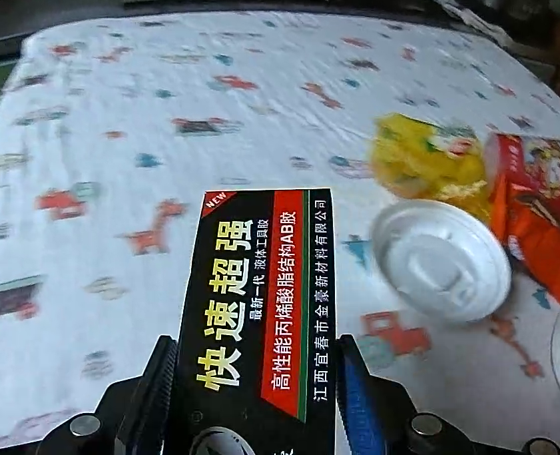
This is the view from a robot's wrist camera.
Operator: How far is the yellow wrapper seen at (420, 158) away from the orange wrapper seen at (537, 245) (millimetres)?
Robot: Approximately 98 millimetres.
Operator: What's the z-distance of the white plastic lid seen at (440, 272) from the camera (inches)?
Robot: Approximately 10 inches.
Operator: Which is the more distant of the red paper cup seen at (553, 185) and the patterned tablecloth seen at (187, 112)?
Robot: The patterned tablecloth.
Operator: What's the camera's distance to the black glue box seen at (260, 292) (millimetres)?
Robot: Approximately 117 millimetres.
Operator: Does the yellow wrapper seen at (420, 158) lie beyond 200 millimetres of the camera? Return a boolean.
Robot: True
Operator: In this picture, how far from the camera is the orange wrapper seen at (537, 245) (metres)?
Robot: Approximately 0.23 metres.
